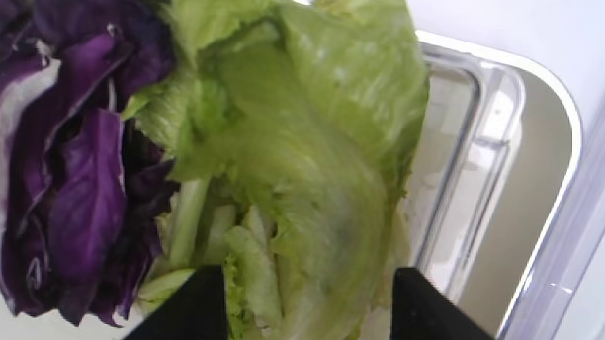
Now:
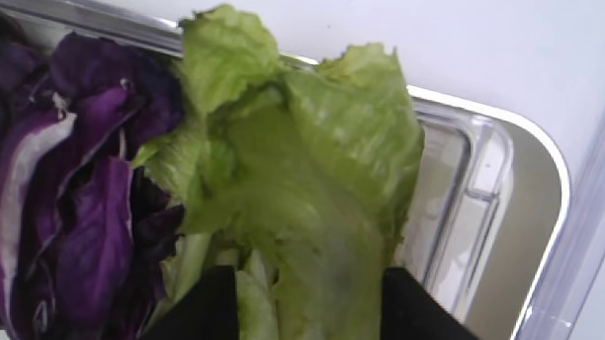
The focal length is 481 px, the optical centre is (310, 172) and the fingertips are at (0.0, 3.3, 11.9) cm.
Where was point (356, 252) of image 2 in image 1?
[357, 205]
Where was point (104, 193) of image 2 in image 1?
[94, 146]
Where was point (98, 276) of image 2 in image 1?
[91, 232]
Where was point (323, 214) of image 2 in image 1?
[322, 166]
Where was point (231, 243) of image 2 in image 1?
[228, 200]
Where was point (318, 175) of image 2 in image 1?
[317, 121]
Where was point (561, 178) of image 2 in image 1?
[572, 127]
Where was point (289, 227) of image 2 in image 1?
[287, 180]
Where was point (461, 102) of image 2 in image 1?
[469, 47]
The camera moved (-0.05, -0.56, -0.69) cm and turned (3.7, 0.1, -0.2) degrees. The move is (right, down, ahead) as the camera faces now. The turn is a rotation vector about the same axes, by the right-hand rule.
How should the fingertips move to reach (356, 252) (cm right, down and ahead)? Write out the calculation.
In image 1: (357, 205)
Lens distortion: small
Without the rotation = (357, 205) rotated by (-3.7, -0.1, 0.2) degrees = (356, 237)
Shift in y = 237 - 252 = -15 px
Pixels from centre = 237 - 172 = 65 px
Depth = (focal length * move down - pixels from centre * move ahead) / shift = (481 * (-0.56) - 65 * (-0.69)) / (-15) = (-269.36 - (-44.85)) / (-15) = -224.51 / (-15) = 15.0 cm
Right of the camera = (x - centre x) * depth / focal length = (356 - 310) * 15.0 / 481 = 1.4 cm
Down from the camera = (y - centre y) * depth / focal length = (252 - 172) * 15.0 / 481 = 2.5 cm
Offset = (right, down, depth) - fingertips = (1.4, 2.5, 15.0) - (0.0, 3.3, 11.9) = (1.4, -0.8, 3.1) cm
Is that point where the fingertips would close? no
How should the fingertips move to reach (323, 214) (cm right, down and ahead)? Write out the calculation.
In image 1: (322, 166)
Lens distortion: small
Without the rotation = (322, 166) rotated by (-3.7, -0.1, 0.2) degrees = (321, 197)
Shift in y = 197 - 214 = -17 px
Pixels from centre = 197 - 172 = 25 px
Depth = (focal length * move down - pixels from centre * move ahead) / shift = (481 * (-0.56) - 25 * (-0.69)) / (-17) = (-269.36 - (-17.25)) / (-17) = -252.11 / (-17) = 14.8 cm
Right of the camera = (x - centre x) * depth / focal length = (323 - 310) * 14.8 / 481 = 0.4 cm
Down from the camera = (y - centre y) * depth / focal length = (214 - 172) * 14.8 / 481 = 1.3 cm
Offset = (right, down, depth) - fingertips = (0.4, 1.3, 14.8) - (0.0, 3.3, 11.9) = (0.4, -2.0, 2.9) cm
Is that point where the fingertips would close? no
